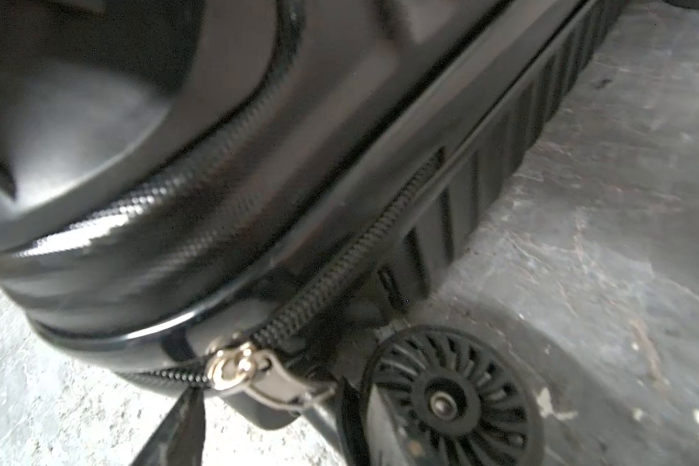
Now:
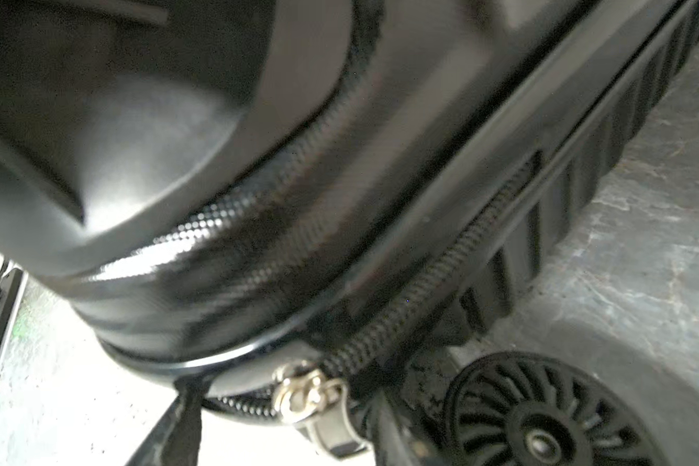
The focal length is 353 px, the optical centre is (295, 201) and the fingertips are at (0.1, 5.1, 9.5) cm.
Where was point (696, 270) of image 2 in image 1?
[593, 225]
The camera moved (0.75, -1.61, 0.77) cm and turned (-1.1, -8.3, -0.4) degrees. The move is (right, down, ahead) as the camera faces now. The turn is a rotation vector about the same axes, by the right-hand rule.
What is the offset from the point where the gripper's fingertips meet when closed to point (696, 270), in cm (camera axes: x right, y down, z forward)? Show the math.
Match in image 1: (593, 225)
Lens distortion: small
Corrected for the turn = (593, 225) rotated by (1.1, 8.3, 0.4) degrees = (693, 224)
Parallax in y = 224 - 270 = -46 px
Pixels from centre = 224 - 201 = 23 px
Depth = (focal length · move down - pixels from centre · move ahead) / parallax = (353 · (-1.61) - 23 · 0.77) / (-46) = (-568.33 - 17.71) / (-46) = -586.04 / (-46) = 12.7 cm
Right of the camera ≈ 14.5 cm
Down from the camera ≈ 2.3 cm
From the fingertips = (right, down, depth) - fingertips = (14.5, 2.3, 12.7) - (0.1, 5.1, 9.5) = (14.4, -2.8, 3.2) cm
Is that point where the fingertips would close? no
